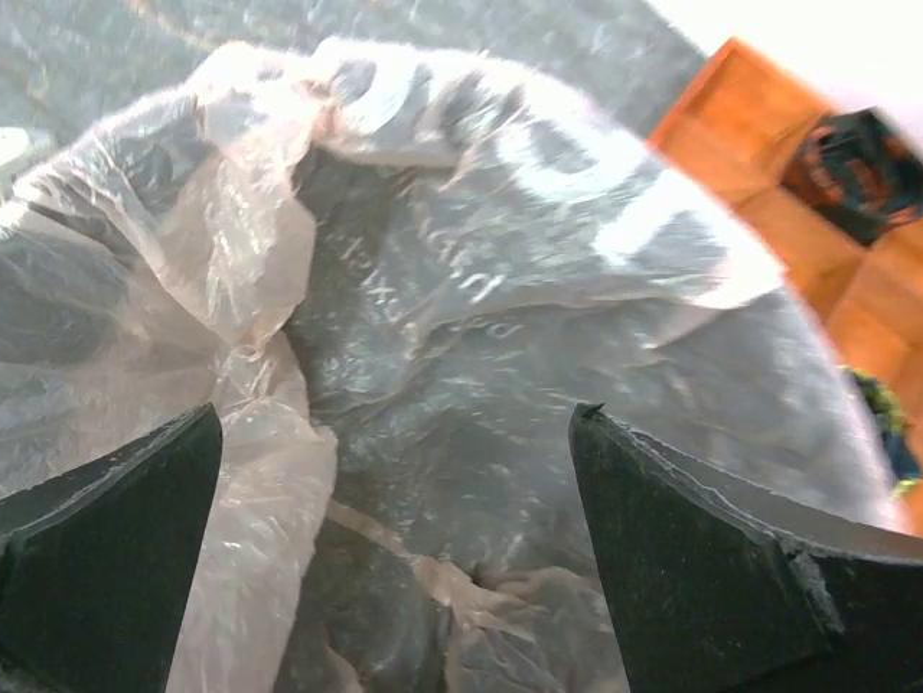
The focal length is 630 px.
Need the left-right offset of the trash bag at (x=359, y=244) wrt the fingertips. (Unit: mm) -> About 12mm left.
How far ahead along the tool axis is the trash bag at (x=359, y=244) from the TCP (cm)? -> 7.7cm more.
